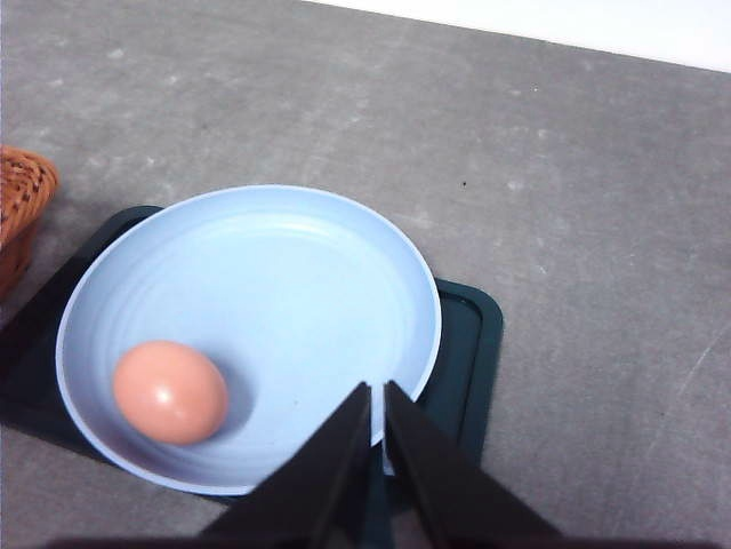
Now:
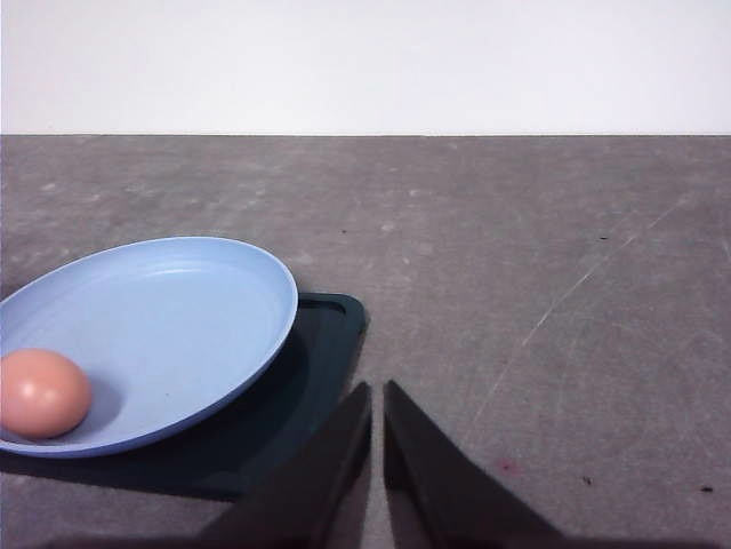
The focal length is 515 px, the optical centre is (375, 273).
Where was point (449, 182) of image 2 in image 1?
[584, 124]
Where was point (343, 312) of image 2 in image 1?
[479, 316]
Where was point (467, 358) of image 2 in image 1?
[619, 401]
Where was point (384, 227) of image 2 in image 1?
[511, 184]
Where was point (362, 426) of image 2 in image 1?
on the gripper
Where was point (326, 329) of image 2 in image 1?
[458, 334]
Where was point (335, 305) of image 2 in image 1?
[468, 303]
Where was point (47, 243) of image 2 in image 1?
[127, 144]
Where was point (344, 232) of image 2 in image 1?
[465, 185]
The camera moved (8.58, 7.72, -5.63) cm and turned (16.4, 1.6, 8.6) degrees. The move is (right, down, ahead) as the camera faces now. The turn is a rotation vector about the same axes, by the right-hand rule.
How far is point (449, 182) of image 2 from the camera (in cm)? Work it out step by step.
Same point in image 1: (584, 124)
Lens distortion: small
With the camera's turn undone = (584, 124) rotated by (-16.4, -1.6, -8.6) degrees = (546, 249)
Parallax in x = 546 - 449 = 97 px
Pixels from centre = 546 - 375 = 171 px
Depth = (focal length × move right - pixels from centre × move ahead) / parallax = (515 × 8.58 - 171 × (-5.63)) / 97 = (4418.7 - (-962.73)) / 97 = 5381.43 / 97 = 55.5 cm
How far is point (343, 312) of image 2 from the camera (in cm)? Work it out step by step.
Same point in image 1: (479, 316)
Lens distortion: small
With the camera's turn undone = (479, 316) rotated by (-16.4, -1.6, -8.6) degrees = (487, 455)
Parallax in x = 487 - 343 = 144 px
Pixels from centre = 487 - 375 = 112 px
Depth = (focal length × move right - pixels from centre × move ahead) / parallax = (515 × 8.58 - 112 × (-5.63)) / 144 = (4418.7 - (-630.56)) / 144 = 5049.26 / 144 = 35.1 cm
